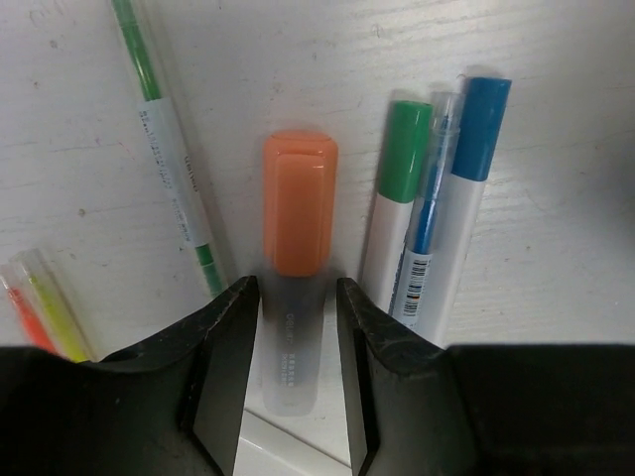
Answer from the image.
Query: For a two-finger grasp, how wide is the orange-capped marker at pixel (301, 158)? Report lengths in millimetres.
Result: I'd estimate 20 millimetres.
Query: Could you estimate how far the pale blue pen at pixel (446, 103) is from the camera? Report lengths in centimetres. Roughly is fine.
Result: I'd estimate 12 centimetres.
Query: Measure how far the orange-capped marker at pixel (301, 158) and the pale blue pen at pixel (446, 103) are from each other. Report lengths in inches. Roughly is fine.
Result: Somewhere around 2 inches.
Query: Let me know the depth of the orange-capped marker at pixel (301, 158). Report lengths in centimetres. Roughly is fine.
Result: Maybe 11 centimetres.
